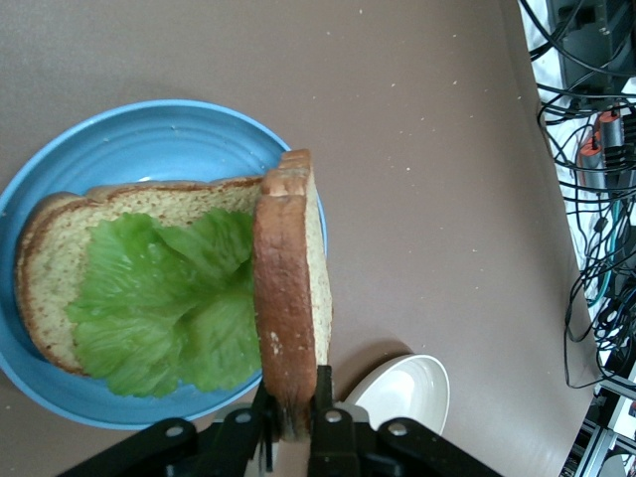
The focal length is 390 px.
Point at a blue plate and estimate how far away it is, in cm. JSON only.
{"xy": [164, 139], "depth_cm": 22.1}
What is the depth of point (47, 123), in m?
0.193
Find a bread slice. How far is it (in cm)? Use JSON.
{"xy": [292, 293], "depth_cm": 11.9}
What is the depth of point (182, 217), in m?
0.217
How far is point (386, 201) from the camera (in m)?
0.362
